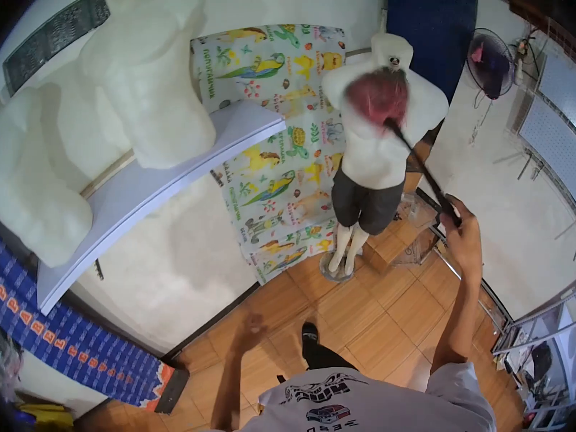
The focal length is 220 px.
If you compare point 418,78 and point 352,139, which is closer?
point 418,78

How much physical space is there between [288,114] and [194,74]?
53.1cm

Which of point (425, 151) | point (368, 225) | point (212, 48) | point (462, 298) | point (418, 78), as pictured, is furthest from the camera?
point (425, 151)

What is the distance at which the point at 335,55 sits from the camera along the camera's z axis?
3.268 feet

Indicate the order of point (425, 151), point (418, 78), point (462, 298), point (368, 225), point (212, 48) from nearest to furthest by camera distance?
point (462, 298)
point (418, 78)
point (212, 48)
point (368, 225)
point (425, 151)

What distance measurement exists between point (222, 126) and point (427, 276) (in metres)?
1.783

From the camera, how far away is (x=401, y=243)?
1490 mm

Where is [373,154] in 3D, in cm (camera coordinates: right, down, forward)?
(27.9, -20.3, 66.7)

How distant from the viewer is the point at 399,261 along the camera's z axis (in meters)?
1.598

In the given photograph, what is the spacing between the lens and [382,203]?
0.951m

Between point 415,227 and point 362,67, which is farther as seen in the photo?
point 415,227

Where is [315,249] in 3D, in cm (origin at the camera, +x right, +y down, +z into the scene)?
(20.7, 25.5, 165.8)

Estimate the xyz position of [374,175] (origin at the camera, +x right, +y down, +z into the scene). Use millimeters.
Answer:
(313, -150, 755)

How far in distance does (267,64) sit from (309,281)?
56.85 inches

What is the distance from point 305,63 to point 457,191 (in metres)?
1.405

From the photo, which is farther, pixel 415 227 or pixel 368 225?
pixel 415 227

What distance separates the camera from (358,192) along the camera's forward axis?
0.858 meters

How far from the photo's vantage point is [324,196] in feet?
4.788

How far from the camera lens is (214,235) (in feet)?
3.749

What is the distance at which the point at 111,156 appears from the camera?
24.58 inches

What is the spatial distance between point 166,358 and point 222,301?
60.9cm

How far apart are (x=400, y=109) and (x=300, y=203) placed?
37.13 inches

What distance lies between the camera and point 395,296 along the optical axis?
4.751ft
